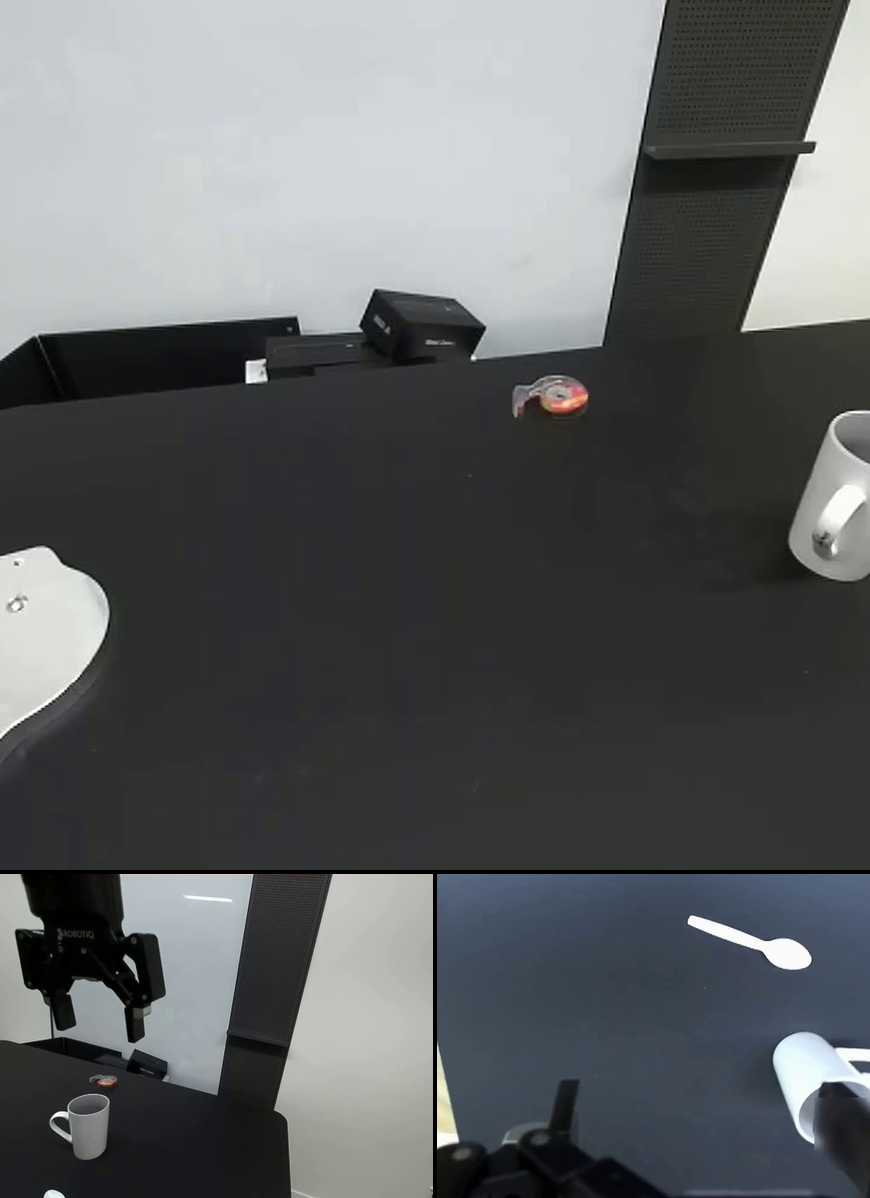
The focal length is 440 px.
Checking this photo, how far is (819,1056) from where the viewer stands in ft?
1.659

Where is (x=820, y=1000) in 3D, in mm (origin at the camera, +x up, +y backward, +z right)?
(43, -551, 201)

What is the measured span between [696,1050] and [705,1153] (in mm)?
176

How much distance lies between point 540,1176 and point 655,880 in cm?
44.0

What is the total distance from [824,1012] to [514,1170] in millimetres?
515

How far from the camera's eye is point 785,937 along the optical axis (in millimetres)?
517

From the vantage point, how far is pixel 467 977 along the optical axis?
0.542 meters

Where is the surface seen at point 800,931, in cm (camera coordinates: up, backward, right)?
(11.8, -51.5, 16.5)

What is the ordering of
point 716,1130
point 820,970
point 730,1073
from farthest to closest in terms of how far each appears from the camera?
point 716,1130, point 730,1073, point 820,970

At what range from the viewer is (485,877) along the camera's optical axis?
1.613 ft

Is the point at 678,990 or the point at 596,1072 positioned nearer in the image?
the point at 678,990

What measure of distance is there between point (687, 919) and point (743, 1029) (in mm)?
157

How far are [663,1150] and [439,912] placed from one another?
444 mm

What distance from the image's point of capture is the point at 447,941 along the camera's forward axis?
52.3 centimetres

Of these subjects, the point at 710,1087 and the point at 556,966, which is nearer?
the point at 556,966

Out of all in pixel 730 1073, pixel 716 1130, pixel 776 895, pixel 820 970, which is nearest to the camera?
pixel 776 895

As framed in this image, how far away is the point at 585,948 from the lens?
525 mm

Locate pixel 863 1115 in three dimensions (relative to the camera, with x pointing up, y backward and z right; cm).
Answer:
(-2.4, -13.7, 6.3)

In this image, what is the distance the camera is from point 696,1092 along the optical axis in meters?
0.611

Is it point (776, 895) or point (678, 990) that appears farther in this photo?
point (678, 990)

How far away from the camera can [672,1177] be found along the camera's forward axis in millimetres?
683

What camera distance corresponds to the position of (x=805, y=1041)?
54.5cm

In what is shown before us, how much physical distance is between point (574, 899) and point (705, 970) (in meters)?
0.174
